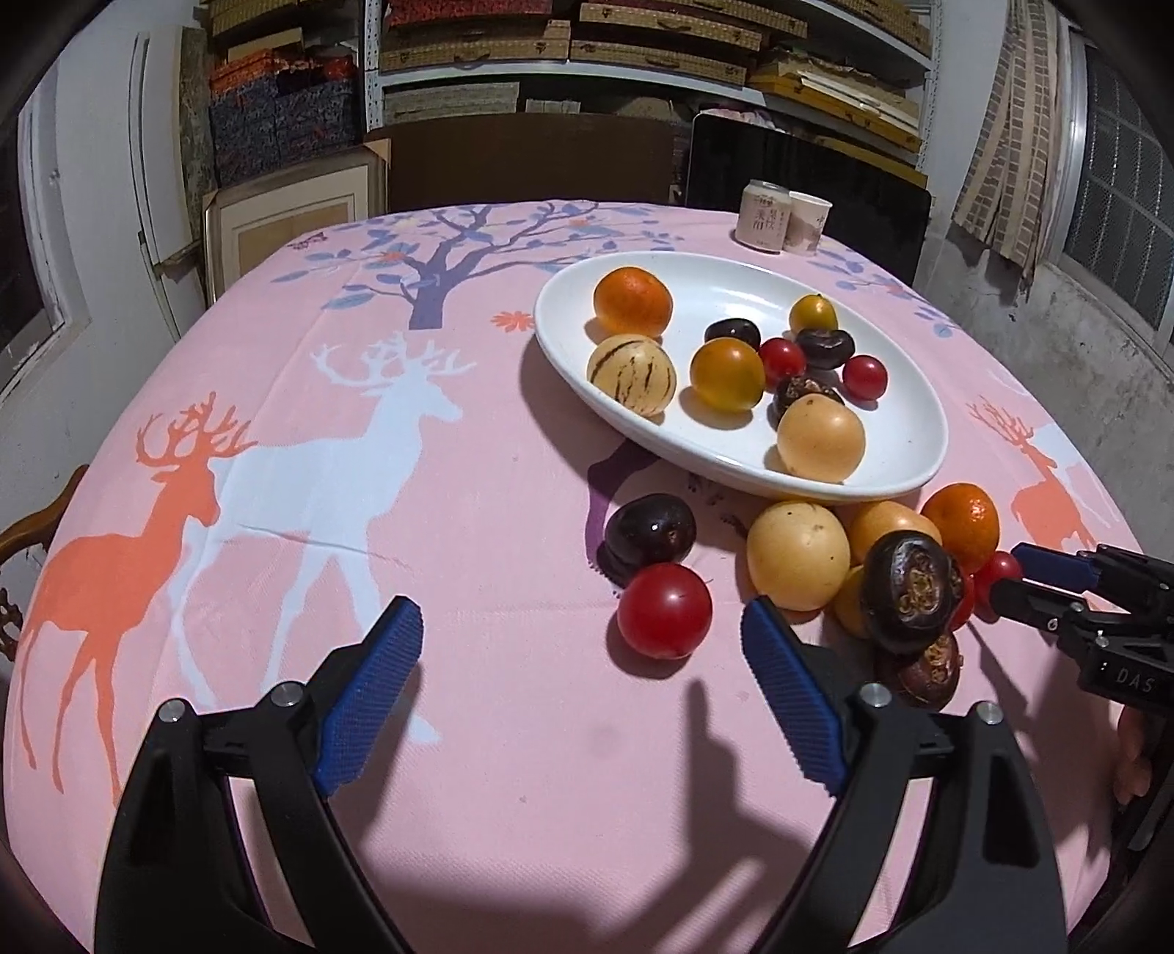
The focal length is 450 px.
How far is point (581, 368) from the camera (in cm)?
23.5
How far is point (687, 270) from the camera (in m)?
0.323
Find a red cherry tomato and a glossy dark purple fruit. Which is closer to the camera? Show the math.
Red cherry tomato: pixel (666, 604), depth: about 13.0 cm
Glossy dark purple fruit: pixel (654, 528), depth: about 15.2 cm
Depths: 13.0 < 15.2
Closer: red cherry tomato
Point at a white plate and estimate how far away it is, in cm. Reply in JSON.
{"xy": [907, 432], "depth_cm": 22.1}
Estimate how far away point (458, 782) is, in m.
0.107
